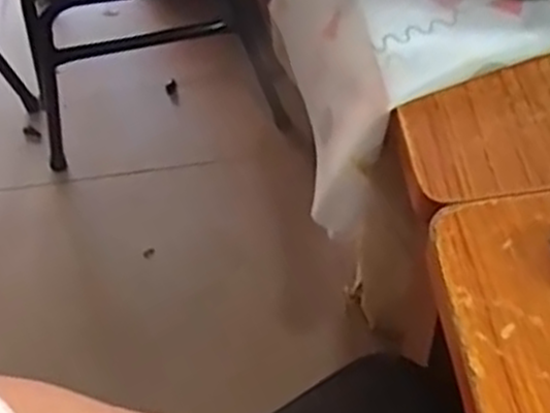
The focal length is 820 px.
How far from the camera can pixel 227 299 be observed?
1.116 metres

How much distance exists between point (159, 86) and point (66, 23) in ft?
0.934

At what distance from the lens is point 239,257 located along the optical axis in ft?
3.733

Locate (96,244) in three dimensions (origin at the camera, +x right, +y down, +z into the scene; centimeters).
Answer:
(-25.2, 5.3, 119.8)

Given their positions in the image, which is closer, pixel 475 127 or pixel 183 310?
pixel 475 127

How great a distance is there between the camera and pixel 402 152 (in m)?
0.506

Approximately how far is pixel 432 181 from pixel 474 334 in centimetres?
10.0

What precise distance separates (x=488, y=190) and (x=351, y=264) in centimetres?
62.3

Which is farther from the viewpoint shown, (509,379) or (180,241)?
(180,241)

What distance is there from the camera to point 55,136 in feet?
3.968

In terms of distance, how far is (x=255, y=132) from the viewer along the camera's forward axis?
1.227 m

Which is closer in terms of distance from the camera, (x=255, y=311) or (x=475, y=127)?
(x=475, y=127)

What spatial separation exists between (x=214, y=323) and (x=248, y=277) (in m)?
0.076

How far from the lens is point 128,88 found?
1.328 meters

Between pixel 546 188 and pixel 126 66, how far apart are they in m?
0.933

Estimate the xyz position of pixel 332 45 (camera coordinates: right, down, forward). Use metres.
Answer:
(0.042, -0.116, 0.591)

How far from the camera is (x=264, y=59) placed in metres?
1.154

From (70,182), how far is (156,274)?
197mm

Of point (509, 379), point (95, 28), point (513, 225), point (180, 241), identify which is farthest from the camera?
point (180, 241)

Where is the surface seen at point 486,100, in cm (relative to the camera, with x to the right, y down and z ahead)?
(13.5, -6.7, 51.5)

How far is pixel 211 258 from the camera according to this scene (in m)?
1.154

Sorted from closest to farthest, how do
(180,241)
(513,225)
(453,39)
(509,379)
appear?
(509,379), (513,225), (453,39), (180,241)

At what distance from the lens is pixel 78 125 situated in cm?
137.6
